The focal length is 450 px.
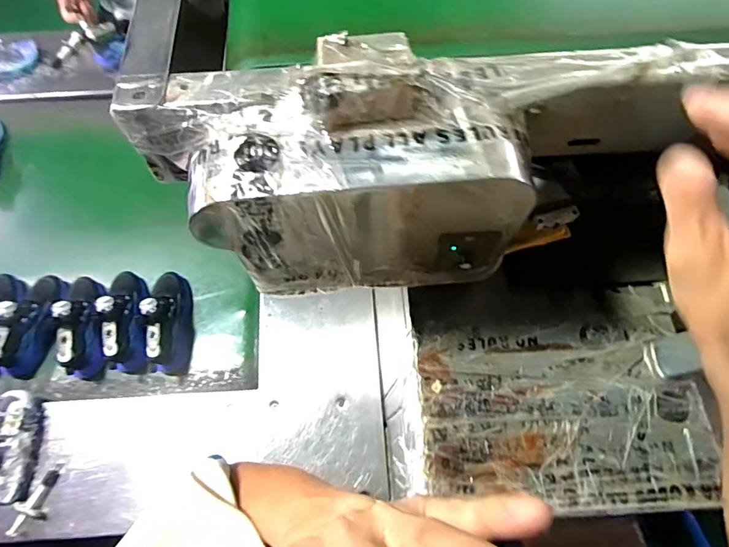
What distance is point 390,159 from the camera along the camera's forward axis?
12.90 inches

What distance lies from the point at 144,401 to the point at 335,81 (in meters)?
0.808

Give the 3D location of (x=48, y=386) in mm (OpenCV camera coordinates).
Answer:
(-635, 227, 872)

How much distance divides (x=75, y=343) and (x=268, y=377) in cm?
38.1

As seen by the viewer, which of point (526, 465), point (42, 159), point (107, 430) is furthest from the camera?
point (42, 159)

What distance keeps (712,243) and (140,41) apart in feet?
1.368

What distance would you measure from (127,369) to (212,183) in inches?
27.58

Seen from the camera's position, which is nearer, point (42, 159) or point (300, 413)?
point (300, 413)

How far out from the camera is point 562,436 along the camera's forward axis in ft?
1.585

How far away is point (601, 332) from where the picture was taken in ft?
1.726

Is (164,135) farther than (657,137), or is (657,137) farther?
(657,137)

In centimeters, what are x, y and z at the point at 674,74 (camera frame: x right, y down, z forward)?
(24.2, -15.6, 36.3)

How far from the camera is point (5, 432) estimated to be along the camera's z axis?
811 millimetres

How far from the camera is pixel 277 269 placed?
43.7 centimetres

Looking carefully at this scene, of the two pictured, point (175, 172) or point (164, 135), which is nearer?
point (164, 135)

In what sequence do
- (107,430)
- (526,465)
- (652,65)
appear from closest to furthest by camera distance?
1. (652,65)
2. (526,465)
3. (107,430)

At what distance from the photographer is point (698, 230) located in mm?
232

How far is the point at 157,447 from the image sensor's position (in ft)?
2.828

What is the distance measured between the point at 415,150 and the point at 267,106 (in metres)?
0.120

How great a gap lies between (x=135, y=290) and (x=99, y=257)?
0.500 m

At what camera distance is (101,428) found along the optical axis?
857mm

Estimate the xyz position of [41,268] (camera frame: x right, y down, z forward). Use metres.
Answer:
(-0.912, -0.013, 1.225)

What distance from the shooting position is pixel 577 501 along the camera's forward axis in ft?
1.494
